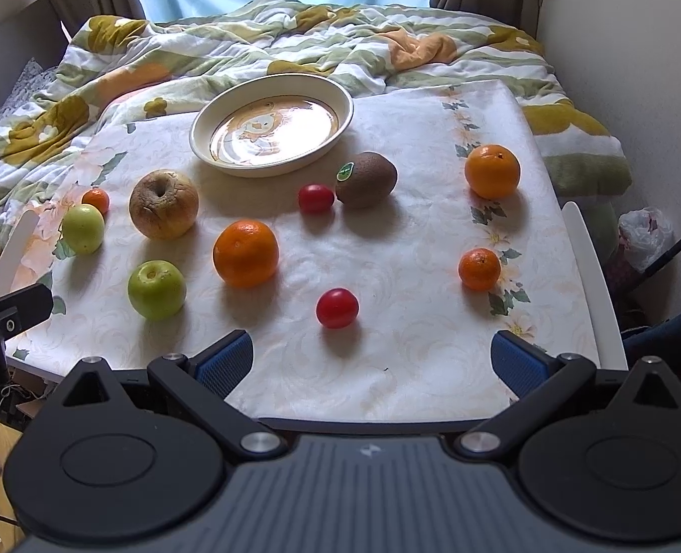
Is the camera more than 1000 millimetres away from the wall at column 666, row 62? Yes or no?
no
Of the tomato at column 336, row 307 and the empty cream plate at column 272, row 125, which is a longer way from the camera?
Depth comparison of the tomato at column 336, row 307 and the empty cream plate at column 272, row 125: the farther is the empty cream plate.
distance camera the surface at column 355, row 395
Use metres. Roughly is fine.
Looking through the camera, the surface at column 355, row 395 is about 0.26 metres away.
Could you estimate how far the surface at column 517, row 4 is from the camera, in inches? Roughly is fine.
In this image, the depth of the surface at column 517, row 4 is roughly 41 inches.
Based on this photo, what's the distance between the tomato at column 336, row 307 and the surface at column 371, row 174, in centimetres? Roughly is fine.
The estimated distance from the surface at column 371, row 174 to the tomato at column 336, row 307 is 13 centimetres.
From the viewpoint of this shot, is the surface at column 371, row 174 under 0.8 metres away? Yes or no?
yes
